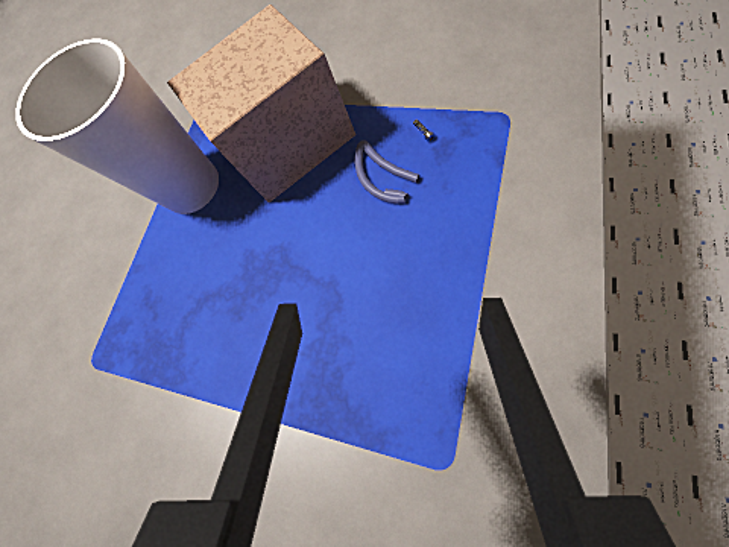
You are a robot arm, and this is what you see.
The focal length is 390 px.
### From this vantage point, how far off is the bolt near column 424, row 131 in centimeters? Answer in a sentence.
The camera sees the bolt near column 424, row 131 at a depth of 30.2 centimeters.

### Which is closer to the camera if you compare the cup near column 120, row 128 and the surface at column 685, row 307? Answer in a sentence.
Checking the cup near column 120, row 128 against the surface at column 685, row 307, the one with less depth is the cup near column 120, row 128.

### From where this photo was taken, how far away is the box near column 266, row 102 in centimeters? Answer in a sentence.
The estimated depth of the box near column 266, row 102 from the camera is 25.0 centimeters.

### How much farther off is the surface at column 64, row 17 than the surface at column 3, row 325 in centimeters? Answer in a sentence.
Compared with the surface at column 3, row 325, the surface at column 64, row 17 is farther from the lens by 13.6 centimeters.

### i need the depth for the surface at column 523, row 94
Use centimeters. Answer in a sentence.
Relative to the camera, the surface at column 523, row 94 sits at a depth of 29.9 centimeters.

